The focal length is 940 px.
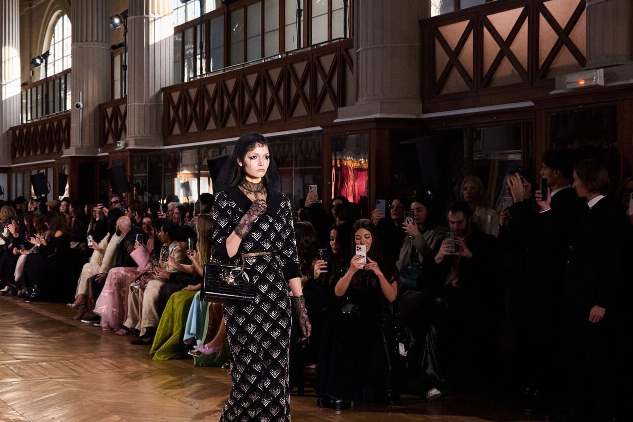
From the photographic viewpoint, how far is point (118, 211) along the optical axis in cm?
1200

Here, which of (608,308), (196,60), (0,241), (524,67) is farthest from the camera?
(196,60)

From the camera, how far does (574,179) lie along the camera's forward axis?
571 centimetres

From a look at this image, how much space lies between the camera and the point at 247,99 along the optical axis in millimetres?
14595

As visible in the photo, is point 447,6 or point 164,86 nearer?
point 447,6

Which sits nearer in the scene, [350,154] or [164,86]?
[350,154]

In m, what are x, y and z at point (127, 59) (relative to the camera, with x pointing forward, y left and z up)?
(17.85, 3.60, 2.89)

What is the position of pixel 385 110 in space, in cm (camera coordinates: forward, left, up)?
(1008, -74, 108)

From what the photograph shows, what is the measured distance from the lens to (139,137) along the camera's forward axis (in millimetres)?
17173

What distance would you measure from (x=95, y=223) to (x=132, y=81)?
205 inches

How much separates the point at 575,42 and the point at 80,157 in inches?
518

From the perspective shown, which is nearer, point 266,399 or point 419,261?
point 266,399

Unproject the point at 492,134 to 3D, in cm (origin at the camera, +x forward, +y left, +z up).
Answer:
(936, -175, 76)

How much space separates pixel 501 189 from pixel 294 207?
189 inches

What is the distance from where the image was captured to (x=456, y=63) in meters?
9.69

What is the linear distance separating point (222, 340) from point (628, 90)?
12.5 ft

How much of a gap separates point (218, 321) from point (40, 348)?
2.07 meters

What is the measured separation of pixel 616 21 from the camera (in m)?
7.06

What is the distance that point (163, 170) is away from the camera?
17257 mm

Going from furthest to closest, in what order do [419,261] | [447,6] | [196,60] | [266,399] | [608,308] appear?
[196,60]
[447,6]
[419,261]
[608,308]
[266,399]

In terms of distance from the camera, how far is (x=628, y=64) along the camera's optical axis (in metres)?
6.91

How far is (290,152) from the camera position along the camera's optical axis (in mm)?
13532

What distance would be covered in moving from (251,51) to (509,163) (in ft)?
31.5
